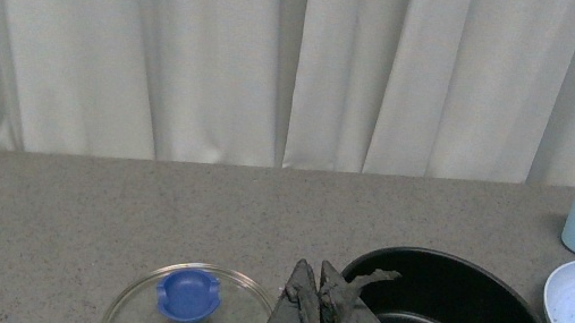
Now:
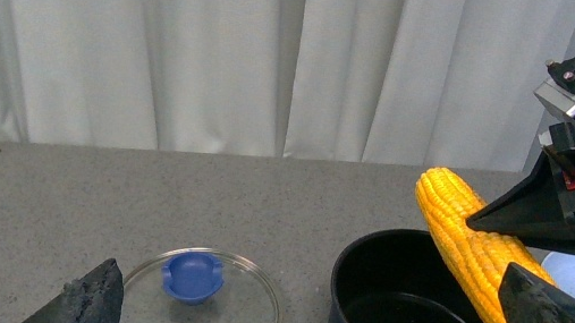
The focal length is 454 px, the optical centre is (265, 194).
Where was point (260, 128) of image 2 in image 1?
[259, 138]
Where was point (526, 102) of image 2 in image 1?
[531, 112]
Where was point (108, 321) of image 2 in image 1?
on the gripper
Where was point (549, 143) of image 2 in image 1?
moved
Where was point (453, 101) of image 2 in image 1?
[455, 111]
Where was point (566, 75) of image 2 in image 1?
moved
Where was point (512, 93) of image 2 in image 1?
[515, 103]
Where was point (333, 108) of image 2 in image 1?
[334, 118]
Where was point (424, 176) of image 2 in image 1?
moved
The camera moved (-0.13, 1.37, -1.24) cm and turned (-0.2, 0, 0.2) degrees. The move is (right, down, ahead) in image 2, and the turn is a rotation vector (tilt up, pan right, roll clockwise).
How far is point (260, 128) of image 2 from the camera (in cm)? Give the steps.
In image 1: (259, 138)
Lens distortion: small
Corrected for the turn = (259, 138) rotated by (0.2, 0, -0.2) degrees = (259, 136)
Disparity in y = 136 - 128 = 8 px, too small to triangulate
Depth ≈ 68.7 cm
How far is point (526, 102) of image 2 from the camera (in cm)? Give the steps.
In image 1: (531, 112)
Lens distortion: small
Corrected for the turn = (531, 112) rotated by (0.2, 0, -0.2) degrees = (531, 109)
Disparity in y = 109 - 102 = 7 px, too small to triangulate
Depth ≈ 66.3 cm
